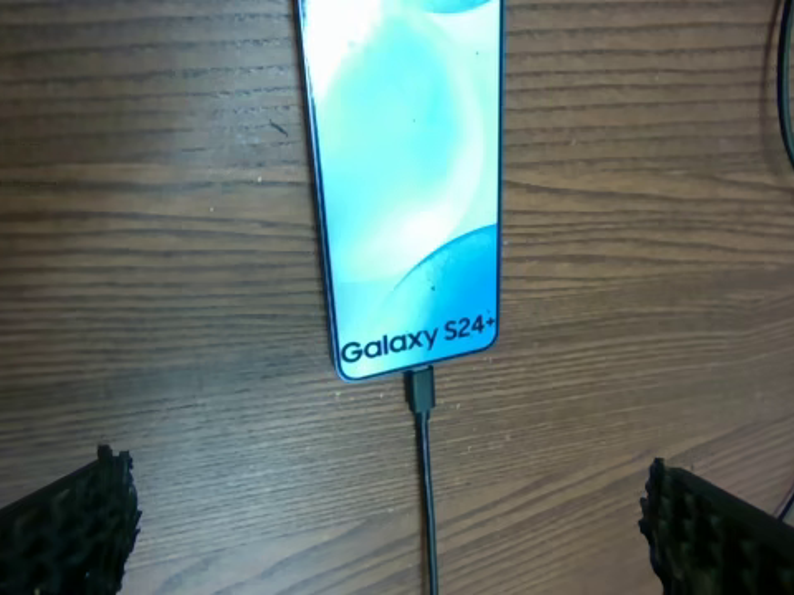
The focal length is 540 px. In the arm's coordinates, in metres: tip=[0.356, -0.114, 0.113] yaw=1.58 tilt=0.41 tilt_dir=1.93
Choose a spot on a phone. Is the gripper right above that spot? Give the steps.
Phone: pixel (402, 57)
Where the gripper would land: (268, 292)
Error right in the image ≈ 0.050 m
Error up in the image ≈ 0.084 m
Image right, in the arm's axes = (cos(yaw), sin(yaw)) = (cos(1.58), sin(1.58)) = (-0.009, 1.000)
Image up, in the arm's axes = (-sin(yaw), cos(yaw)) = (-1.000, -0.009)
Move = error right × image right + error up × image up = 0.050 × (-0.009, 1.000) + 0.084 × (-1.000, -0.009) = (-0.084, 0.049) m
Target = tip + move = (0.356, -0.114) + (-0.084, 0.049) = (0.272, -0.065) m
Distance to move = √((-0.084)² + 0.049²) = 0.097 m
Lined up (within 0.02 m)? 0.097 ≥ 0.02, so no
